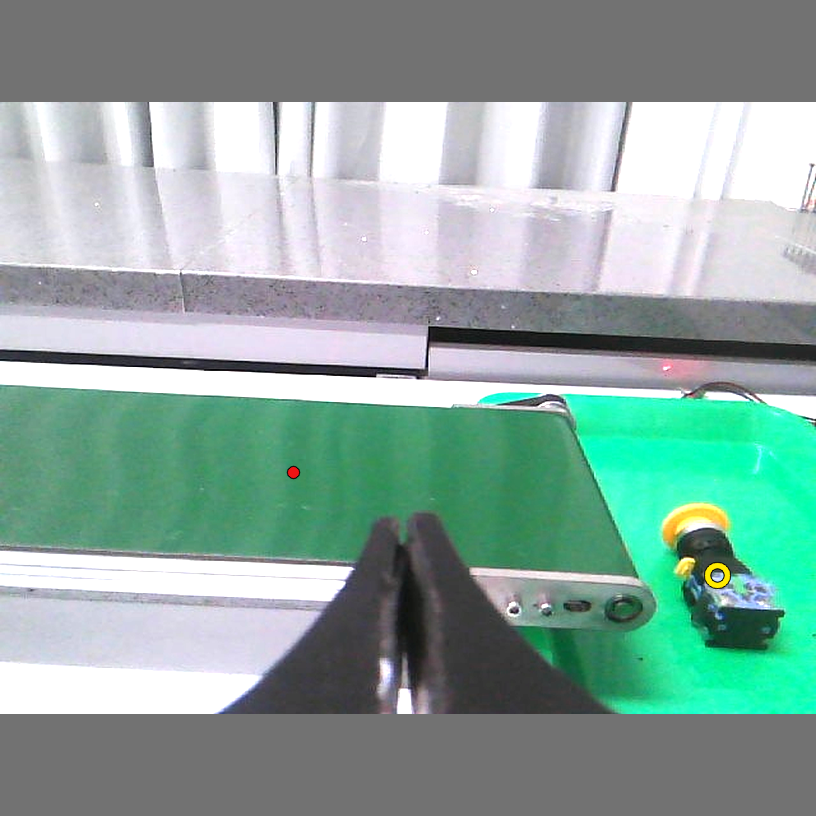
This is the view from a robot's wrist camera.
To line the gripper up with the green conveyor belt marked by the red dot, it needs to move 6.3 cm to the left.
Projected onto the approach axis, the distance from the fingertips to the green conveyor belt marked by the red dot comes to 19.9 cm.
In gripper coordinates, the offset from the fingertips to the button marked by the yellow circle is 16.0 cm to the right, 13.5 cm down and 18.1 cm forward.
